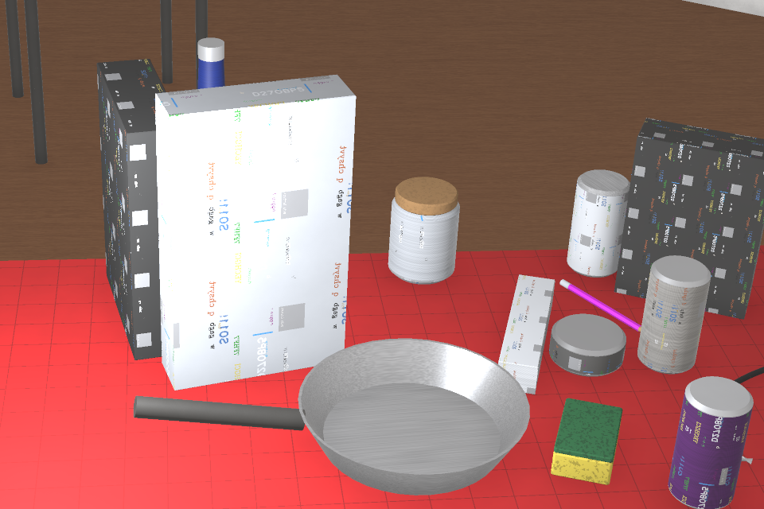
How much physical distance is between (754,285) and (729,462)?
469 millimetres

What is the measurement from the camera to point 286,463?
1542 mm

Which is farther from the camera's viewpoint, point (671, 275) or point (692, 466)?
point (671, 275)

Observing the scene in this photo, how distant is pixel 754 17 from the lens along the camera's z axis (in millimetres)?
4557

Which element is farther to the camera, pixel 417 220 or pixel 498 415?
pixel 417 220

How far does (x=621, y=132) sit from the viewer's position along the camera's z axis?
3.797m

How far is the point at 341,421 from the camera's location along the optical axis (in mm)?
1602

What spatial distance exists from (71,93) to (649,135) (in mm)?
2352

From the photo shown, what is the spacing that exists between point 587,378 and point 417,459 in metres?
0.255

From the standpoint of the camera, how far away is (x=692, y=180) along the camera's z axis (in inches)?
69.48

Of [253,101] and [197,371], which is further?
[197,371]

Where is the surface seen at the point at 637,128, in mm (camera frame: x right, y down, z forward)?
(643, -318, 3822)

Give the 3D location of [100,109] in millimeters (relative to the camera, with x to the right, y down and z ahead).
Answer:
(-318, -164, 1715)

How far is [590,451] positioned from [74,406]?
0.543m

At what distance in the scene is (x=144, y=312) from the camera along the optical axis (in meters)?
1.660

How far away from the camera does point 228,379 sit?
1.660 metres

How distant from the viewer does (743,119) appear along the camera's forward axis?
390.2 cm
